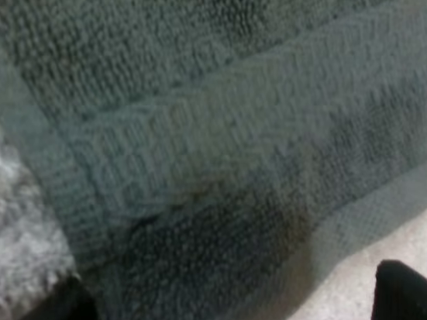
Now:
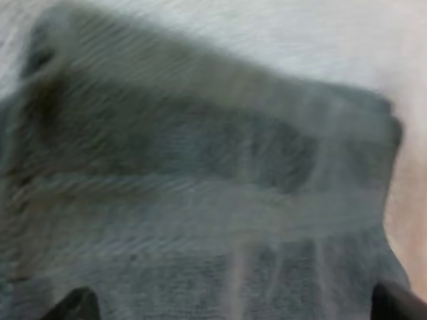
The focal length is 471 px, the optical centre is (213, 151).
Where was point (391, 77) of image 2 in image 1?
out of view
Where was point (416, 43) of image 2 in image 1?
out of view
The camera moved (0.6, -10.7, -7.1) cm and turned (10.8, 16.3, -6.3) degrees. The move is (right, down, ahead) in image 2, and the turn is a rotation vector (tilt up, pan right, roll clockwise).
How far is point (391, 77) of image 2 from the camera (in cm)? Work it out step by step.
Same point in image 1: out of view, so can't triangulate
Estimated depth ≈ 31.9 cm
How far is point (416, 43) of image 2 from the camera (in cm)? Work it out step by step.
Same point in image 1: out of view, so can't triangulate
Estimated depth ≈ 33.9 cm
